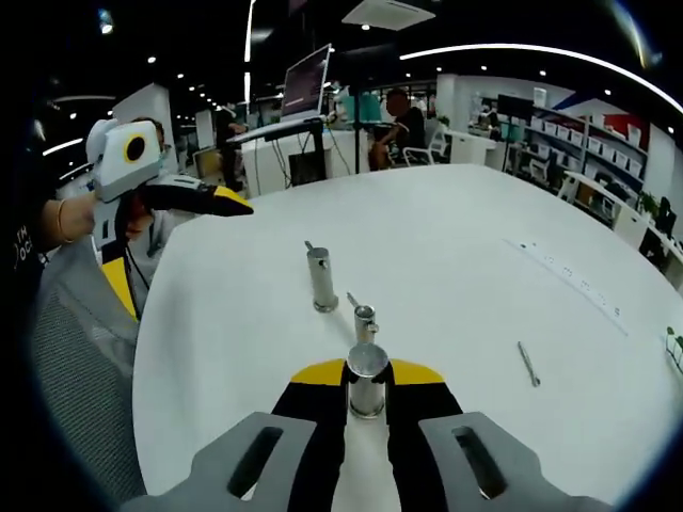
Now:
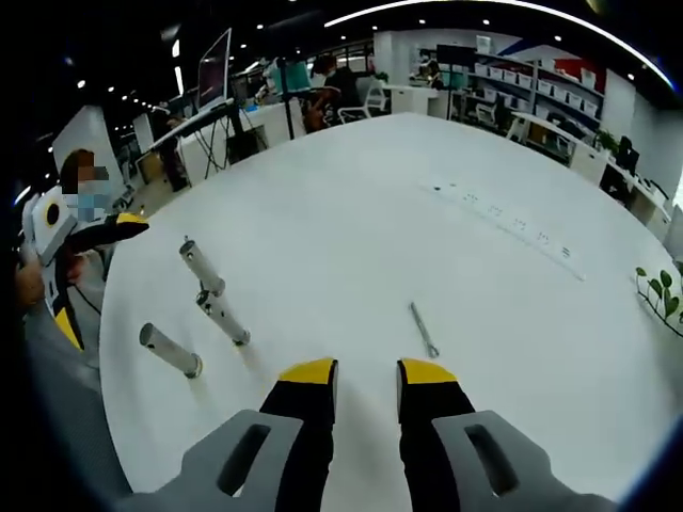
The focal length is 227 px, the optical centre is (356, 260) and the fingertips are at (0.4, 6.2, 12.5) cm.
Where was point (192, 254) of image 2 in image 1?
[326, 262]
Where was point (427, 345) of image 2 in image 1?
[533, 377]
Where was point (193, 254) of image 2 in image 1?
[326, 263]
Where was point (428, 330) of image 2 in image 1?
[532, 365]
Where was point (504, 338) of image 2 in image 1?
[578, 377]
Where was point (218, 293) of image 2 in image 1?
[330, 309]
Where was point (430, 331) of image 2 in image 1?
[533, 366]
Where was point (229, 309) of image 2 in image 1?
[346, 328]
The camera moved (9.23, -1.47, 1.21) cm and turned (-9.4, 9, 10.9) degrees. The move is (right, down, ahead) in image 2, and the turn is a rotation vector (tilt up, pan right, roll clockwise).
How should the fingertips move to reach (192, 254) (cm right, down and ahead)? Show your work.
Match in image 1: (326, 262)
Lens distortion: too large to triangulate
Estimated depth: about 16.7 cm
Right of the camera: about -14.9 cm
Down from the camera: about -0.5 cm
From the fingertips = (right, down, depth) - fingertips = (-14.9, -0.5, 16.7) - (0.4, 6.2, 12.5) = (-15.3, -6.7, 4.2) cm
Between the fingers? no
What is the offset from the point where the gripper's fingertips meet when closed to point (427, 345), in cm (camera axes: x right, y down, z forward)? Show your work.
Match in image 1: (533, 377)
Lens distortion: too large to triangulate
Estimated depth: about 16.2 cm
Right of the camera: about 5.6 cm
Down from the camera: about 6.7 cm
From the fingertips = (right, down, depth) - fingertips = (5.6, 6.7, 16.2) - (0.4, 6.2, 12.5) = (5.2, 0.5, 3.7) cm
Between the fingers? no
